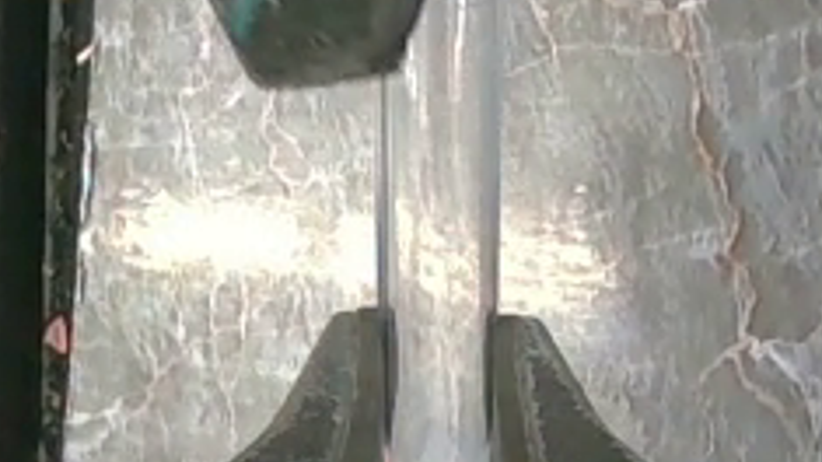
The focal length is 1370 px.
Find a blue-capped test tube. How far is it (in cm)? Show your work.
Pixel: (442, 99)
Endpoints: (384, 289), (496, 291)
Apparent size = sqrt((496 - 384)^2 + (291 - 289)^2) = 112 px
Actual size ≈ 1.2 cm
Depth = focal length * actual size / apparent size = 1370 * 1.2 / 112 = 14.7 cm
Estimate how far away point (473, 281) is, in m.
0.146
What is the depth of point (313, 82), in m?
0.101
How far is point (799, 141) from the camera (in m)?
0.204
